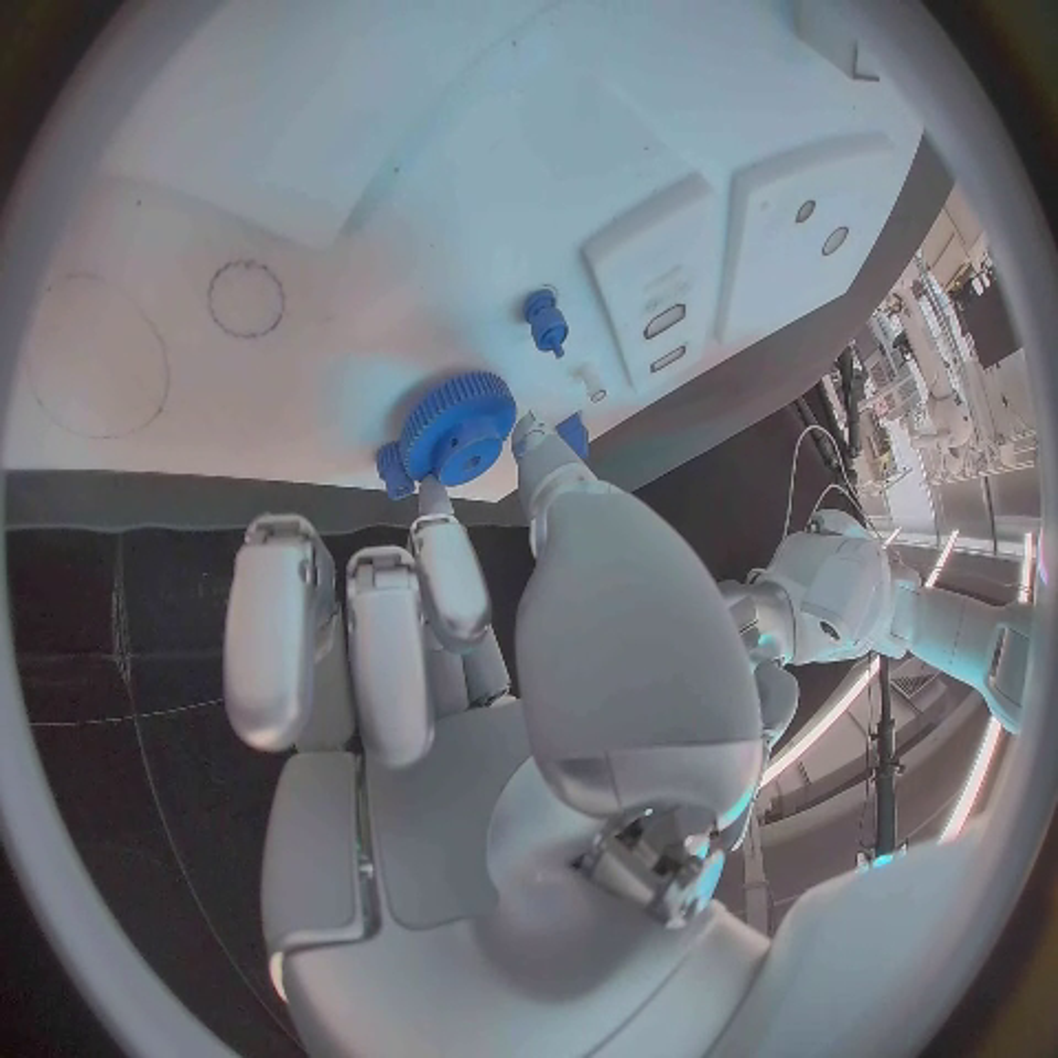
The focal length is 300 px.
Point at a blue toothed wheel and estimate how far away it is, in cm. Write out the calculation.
Position in the image: (457, 430)
Edges: (411, 477), (505, 384)
Apparent span = √((505 - 411)² + (477 - 384)²) = 132 px
True span ≈ 5.7 cm
Distance = focal length · true span / apparent span = 300 · 5.7 / 132 = 13.0 cm
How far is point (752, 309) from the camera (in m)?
0.132
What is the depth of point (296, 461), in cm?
12.3
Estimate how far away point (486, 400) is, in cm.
12.7
